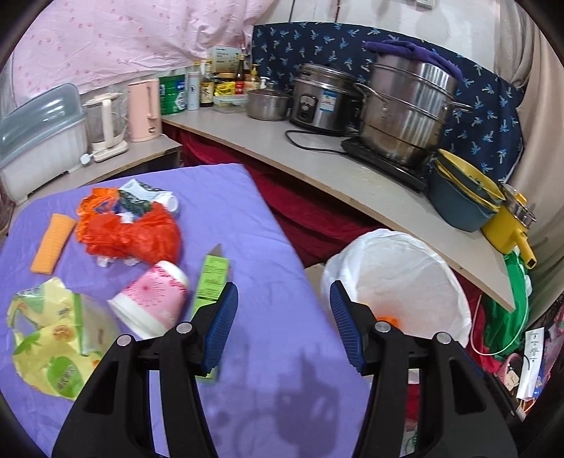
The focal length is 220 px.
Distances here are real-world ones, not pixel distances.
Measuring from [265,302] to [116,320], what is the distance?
0.20m

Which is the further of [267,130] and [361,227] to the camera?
[267,130]

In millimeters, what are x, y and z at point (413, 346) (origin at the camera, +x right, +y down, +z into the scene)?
(52, 47, 66)

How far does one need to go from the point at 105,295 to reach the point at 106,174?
1.527 feet

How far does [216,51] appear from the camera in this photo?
827 mm

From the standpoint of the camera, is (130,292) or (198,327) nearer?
(198,327)

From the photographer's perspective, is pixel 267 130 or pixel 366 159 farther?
pixel 267 130

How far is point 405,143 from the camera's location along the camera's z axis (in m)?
0.49

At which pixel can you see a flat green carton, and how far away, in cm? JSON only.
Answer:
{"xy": [212, 282], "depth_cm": 22.8}

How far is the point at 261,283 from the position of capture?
0.29 metres

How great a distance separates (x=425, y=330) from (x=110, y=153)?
100.3 centimetres

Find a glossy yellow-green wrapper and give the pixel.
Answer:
(53, 338)

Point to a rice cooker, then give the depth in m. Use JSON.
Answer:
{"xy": [321, 99], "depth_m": 0.651}

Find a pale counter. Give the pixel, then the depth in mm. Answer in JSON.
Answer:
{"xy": [268, 141], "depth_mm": 598}

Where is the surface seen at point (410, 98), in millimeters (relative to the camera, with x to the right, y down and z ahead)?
(323, -329, 405)

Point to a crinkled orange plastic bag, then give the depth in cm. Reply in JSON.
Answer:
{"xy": [130, 233], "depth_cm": 22.4}

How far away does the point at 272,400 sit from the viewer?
0.17m

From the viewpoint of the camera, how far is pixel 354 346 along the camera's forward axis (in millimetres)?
75

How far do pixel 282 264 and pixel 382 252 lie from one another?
0.20 m

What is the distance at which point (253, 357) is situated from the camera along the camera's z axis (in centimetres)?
20.7

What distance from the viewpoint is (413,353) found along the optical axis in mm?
63

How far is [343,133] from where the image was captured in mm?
779

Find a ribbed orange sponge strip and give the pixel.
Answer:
[53, 243]
